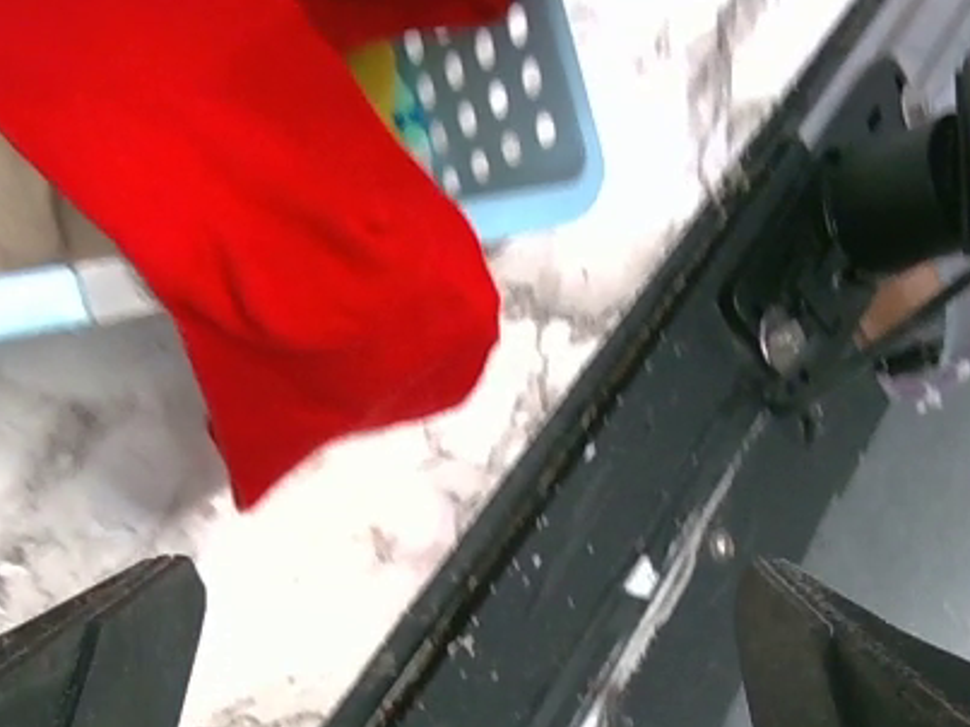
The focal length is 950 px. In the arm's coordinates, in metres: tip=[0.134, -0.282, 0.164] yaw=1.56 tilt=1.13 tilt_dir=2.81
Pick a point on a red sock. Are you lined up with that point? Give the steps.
Red sock: at (119, 22)
Going straight down, the gripper lands at: (196, 593)
Error right in the image ≈ -0.045 m
Error up in the image ≈ 0.121 m
Image right, in the arm's axes = (cos(yaw), sin(yaw)) = (cos(1.56), sin(1.56)) = (0.011, 1.000)
Image up, in the arm's axes = (-sin(yaw), cos(yaw)) = (-1.000, 0.011)
Move = error right · image right + error up · image up = -0.045 · (0.011, 1.000) + 0.121 · (-1.000, 0.011) = (-0.121, -0.044) m
Target = tip + move = (0.134, -0.282) + (-0.121, -0.044) = (0.013, -0.326) m
Distance to move = √((-0.121)² + (-0.044)²) = 0.129 m
Lined up (within 0.02 m)? 0.129 ≥ 0.02, so no
